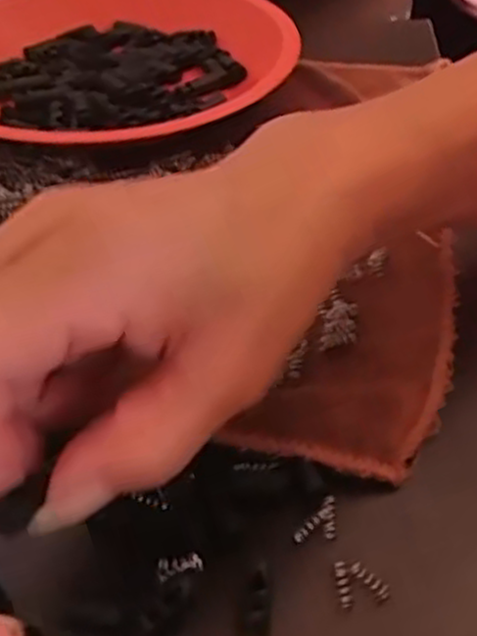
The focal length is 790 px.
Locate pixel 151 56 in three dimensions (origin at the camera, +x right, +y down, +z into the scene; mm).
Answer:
(-47, -145, 456)

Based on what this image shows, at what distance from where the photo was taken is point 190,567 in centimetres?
23.1

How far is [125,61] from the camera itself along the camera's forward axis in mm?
454

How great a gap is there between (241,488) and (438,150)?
0.122m

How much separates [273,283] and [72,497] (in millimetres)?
72

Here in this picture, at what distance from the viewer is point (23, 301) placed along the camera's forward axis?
0.177 metres

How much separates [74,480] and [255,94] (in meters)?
0.238

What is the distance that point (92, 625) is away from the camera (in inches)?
8.56

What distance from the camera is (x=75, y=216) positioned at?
0.608 feet

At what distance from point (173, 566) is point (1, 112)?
27.3cm

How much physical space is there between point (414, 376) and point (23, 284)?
0.490 ft

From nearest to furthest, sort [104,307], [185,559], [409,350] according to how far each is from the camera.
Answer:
1. [104,307]
2. [185,559]
3. [409,350]

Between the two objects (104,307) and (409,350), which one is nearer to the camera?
(104,307)

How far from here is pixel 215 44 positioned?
470 millimetres

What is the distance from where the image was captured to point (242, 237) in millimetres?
200

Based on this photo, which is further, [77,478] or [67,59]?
[67,59]

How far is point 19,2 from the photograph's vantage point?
490 millimetres

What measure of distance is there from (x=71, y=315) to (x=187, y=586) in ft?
0.305

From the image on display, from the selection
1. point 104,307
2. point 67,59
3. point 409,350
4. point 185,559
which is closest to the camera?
point 104,307

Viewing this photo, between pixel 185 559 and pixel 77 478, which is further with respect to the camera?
pixel 185 559

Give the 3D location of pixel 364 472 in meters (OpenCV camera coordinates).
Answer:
(0.041, 0.050, 0.245)

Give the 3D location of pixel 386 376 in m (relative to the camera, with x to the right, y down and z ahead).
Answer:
(0.054, 0.021, 0.279)

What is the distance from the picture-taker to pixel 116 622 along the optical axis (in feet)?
0.715
